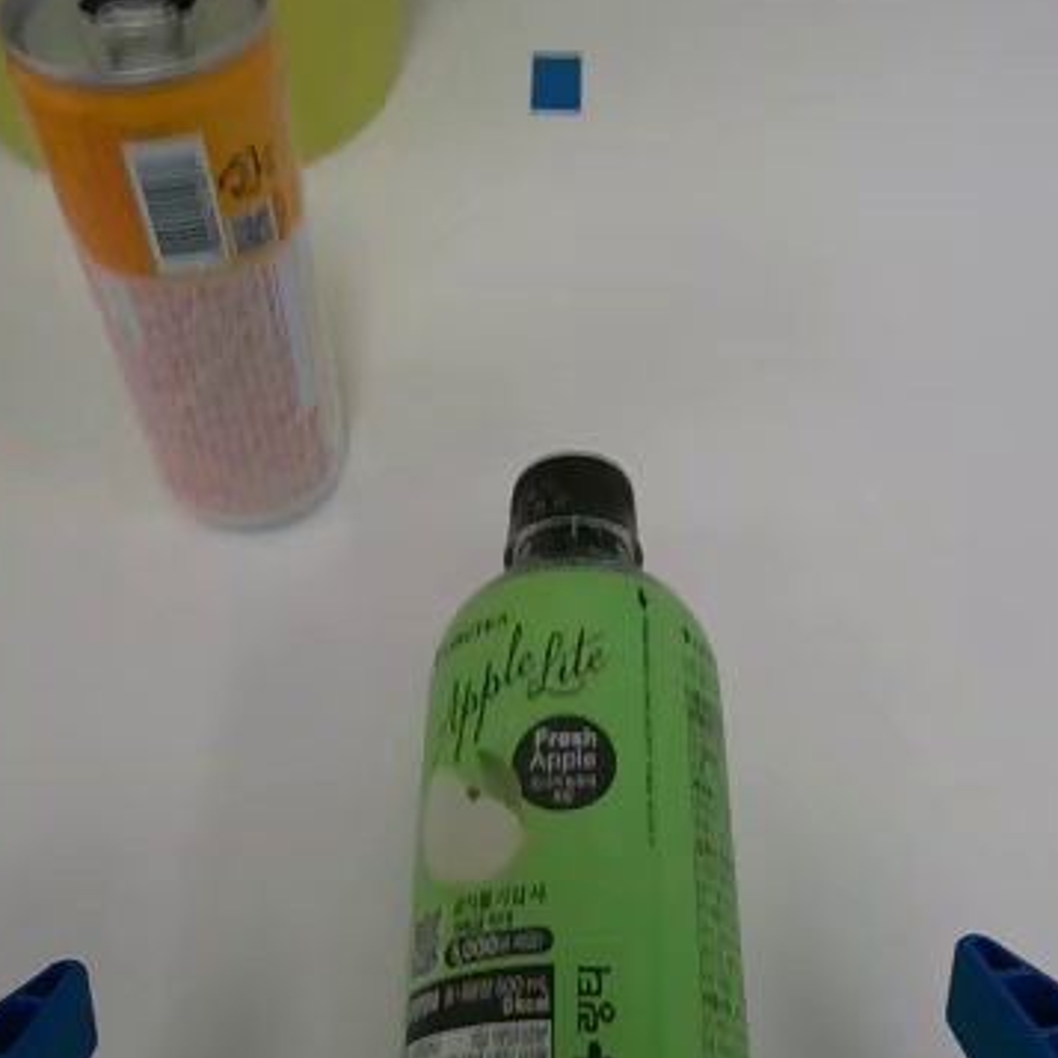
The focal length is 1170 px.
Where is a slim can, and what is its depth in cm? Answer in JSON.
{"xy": [158, 105], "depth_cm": 21.0}
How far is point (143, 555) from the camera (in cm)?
31.3
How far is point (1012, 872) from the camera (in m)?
0.268
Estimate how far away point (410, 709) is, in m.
0.288
